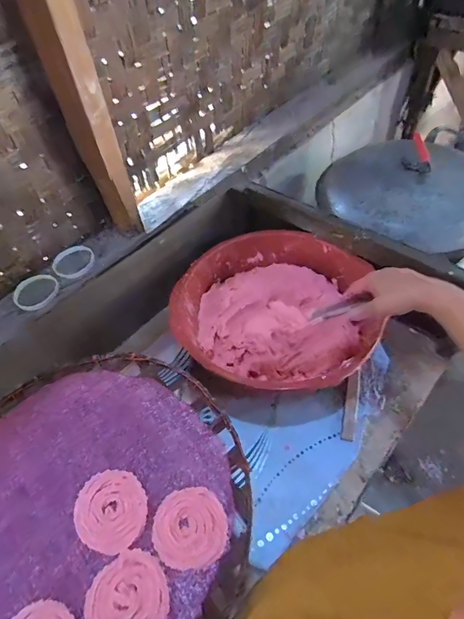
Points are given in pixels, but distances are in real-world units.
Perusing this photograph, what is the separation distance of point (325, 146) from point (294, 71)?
0.256 meters

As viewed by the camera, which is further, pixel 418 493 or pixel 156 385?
pixel 418 493

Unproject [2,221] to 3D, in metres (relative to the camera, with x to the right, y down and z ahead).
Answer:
(-0.436, -0.167, 0.737)

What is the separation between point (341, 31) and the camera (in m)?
1.264

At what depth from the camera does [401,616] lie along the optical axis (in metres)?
0.265

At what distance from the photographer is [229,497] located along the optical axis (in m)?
0.436

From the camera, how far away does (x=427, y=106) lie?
1690 mm

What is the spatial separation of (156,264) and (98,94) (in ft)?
1.154

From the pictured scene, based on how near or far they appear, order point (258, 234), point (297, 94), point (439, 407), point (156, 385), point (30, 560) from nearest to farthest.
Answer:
point (30, 560), point (156, 385), point (258, 234), point (297, 94), point (439, 407)

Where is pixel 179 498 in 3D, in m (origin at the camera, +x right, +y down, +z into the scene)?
(-0.059, 0.213, 0.437)

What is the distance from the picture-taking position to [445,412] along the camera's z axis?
4.600 feet

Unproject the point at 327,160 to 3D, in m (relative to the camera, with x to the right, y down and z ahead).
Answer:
(0.335, -0.525, 1.366)

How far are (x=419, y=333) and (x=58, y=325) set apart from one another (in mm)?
737

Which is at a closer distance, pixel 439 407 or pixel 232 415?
pixel 232 415

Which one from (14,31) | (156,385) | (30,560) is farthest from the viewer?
(14,31)

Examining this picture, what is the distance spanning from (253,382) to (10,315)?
507mm

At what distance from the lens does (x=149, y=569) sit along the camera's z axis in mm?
396

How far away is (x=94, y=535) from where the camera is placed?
0.422 meters

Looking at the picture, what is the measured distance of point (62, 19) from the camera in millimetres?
549

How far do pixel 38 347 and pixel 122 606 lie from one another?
1.713ft

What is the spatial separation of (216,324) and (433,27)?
140.4 cm

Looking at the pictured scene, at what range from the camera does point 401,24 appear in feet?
4.692

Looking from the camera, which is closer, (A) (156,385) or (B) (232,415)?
(A) (156,385)
